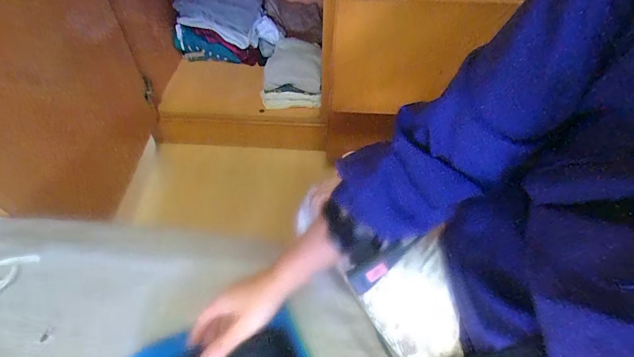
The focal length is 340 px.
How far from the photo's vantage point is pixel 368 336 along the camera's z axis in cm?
47.3

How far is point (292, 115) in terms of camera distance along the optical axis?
3.602 feet

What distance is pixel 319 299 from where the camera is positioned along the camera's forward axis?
485 millimetres

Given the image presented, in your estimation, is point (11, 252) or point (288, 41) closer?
point (11, 252)

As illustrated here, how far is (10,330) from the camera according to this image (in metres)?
0.457

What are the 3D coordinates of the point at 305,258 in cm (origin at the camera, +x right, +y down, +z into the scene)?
(-1.2, 8.9, 38.2)

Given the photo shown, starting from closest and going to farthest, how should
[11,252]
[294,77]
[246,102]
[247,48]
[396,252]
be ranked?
[396,252] → [11,252] → [294,77] → [247,48] → [246,102]

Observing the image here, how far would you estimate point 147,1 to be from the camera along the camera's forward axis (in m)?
0.961

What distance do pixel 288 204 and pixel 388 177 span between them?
87.1 centimetres

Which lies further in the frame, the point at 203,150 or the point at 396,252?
the point at 203,150

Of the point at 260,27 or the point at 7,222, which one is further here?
the point at 260,27

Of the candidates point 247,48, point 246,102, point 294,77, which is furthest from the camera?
point 246,102

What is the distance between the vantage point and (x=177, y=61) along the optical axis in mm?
1188

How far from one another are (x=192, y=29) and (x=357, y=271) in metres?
1.038

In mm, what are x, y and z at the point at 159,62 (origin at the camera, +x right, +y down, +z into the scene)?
(-537, -395, 1167)

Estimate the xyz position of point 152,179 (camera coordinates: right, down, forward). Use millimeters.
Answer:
(-487, 4, 1018)

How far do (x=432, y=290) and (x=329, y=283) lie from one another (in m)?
0.150

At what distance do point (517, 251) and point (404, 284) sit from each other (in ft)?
0.506

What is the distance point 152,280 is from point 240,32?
91.2 centimetres

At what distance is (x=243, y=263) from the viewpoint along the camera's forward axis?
0.525 metres

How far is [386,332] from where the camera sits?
1.407 ft

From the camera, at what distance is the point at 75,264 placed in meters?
0.508

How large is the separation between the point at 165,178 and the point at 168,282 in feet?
2.010
